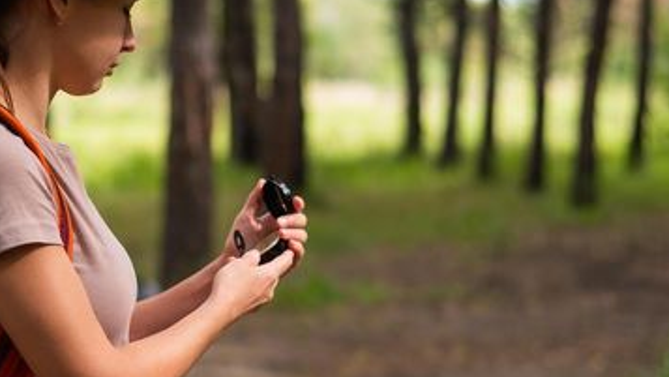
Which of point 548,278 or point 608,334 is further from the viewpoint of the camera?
point 548,278

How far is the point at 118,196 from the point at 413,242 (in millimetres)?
6760

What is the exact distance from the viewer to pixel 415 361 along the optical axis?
12689mm

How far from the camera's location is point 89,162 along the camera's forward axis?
3122cm

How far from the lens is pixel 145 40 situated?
6641 centimetres

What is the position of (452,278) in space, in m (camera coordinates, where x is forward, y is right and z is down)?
(17.08, 1.24, 0.94)

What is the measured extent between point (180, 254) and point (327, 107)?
38.7 meters

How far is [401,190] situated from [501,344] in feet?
43.4

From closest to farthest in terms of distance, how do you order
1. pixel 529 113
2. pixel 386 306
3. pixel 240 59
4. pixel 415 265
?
pixel 386 306, pixel 415 265, pixel 240 59, pixel 529 113

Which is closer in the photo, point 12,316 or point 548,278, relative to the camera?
point 12,316

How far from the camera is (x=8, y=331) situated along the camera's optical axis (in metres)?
2.32

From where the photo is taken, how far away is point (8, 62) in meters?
2.55

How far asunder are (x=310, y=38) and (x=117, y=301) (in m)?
39.0

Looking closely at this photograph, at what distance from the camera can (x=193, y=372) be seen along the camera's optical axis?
11412 millimetres

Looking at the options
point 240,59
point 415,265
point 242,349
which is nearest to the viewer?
point 242,349

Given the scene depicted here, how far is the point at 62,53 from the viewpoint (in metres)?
2.57

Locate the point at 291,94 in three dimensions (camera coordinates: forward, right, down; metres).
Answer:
(21.58, -0.57, -1.25)

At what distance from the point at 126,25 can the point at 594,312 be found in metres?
12.6

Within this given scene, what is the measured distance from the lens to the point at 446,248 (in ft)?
63.9

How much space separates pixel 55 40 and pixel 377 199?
22339 mm

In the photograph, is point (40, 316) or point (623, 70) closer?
point (40, 316)

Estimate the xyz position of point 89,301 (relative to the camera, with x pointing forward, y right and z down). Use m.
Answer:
(2.42, -0.37, 0.17)

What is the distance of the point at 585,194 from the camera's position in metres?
23.1
